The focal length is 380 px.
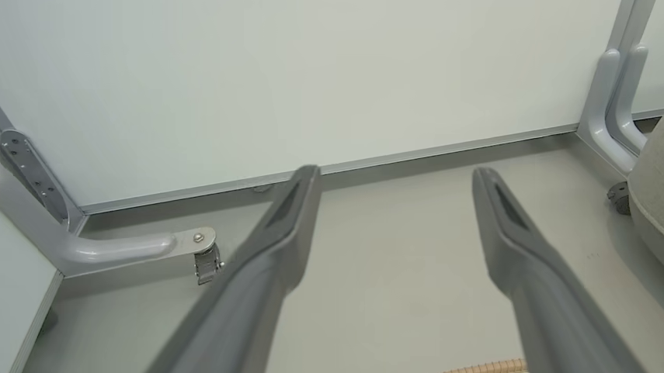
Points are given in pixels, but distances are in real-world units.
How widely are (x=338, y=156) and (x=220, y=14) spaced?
0.290 meters

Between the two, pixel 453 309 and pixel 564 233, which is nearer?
pixel 453 309

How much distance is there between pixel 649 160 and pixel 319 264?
0.508m

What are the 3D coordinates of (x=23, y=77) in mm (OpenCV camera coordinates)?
(-397, -142, 525)

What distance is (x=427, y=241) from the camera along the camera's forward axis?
0.636 m

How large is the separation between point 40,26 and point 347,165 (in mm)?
463

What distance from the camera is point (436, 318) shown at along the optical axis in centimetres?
53.8

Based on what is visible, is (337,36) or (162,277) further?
(162,277)

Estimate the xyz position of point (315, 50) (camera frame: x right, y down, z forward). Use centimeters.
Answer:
(-2.3, -19.7, 54.6)

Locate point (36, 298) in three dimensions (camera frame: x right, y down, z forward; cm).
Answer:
(-37.1, 14.1, 53.0)

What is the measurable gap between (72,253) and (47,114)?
19.6 cm

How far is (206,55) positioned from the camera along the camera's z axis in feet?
1.754

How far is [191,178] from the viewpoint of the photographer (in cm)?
66.8

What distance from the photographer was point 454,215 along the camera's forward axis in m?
0.669

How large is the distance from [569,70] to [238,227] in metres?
0.657

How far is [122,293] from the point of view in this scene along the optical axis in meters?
0.643

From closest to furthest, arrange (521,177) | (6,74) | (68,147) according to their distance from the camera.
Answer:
(6,74), (68,147), (521,177)

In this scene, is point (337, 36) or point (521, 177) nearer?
point (337, 36)

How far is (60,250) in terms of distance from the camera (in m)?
0.556

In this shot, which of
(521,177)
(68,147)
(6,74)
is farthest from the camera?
(521,177)

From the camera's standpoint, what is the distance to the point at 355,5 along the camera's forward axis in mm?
509

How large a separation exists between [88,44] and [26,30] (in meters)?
0.067

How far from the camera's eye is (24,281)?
516 mm
